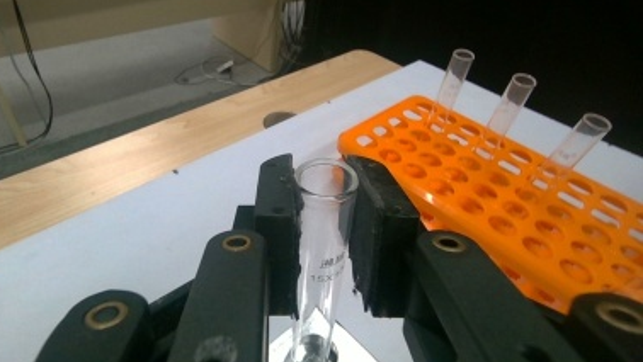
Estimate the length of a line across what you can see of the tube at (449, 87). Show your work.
Real size ≈ 7.3 cm
Edge pixels: (433, 128), (466, 49)
Size in the image = sqrt((466 - 433)^2 + (128 - 49)^2) = 86 px
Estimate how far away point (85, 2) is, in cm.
121.4
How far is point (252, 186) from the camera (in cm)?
31.8
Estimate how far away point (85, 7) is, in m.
1.223
